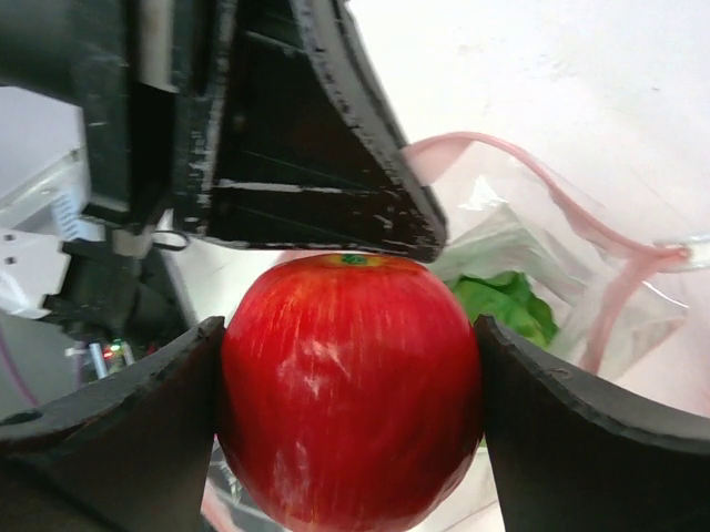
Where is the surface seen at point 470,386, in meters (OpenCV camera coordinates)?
(0.029, 0.030, 0.120)

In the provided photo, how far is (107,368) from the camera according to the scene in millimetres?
503

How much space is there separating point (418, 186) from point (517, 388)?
0.07 metres

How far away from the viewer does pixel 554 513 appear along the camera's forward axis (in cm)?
8.6

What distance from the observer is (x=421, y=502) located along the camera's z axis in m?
0.11

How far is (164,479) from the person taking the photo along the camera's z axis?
0.307 ft

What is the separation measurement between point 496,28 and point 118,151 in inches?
21.89

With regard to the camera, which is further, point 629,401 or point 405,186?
point 405,186

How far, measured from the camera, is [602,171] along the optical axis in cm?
45.5

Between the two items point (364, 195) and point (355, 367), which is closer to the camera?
point (355, 367)

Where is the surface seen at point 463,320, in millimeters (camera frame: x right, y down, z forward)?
(29, 15, 127)

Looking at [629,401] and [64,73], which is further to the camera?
[64,73]

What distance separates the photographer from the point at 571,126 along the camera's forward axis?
482 mm

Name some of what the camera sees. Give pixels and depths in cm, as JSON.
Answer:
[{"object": "red apple", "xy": [351, 387], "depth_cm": 10.2}]

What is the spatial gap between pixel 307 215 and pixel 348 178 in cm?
1.8

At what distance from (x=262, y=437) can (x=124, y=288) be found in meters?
0.38

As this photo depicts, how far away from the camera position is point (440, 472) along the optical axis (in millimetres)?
112

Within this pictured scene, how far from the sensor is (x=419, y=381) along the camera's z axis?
10.7 centimetres
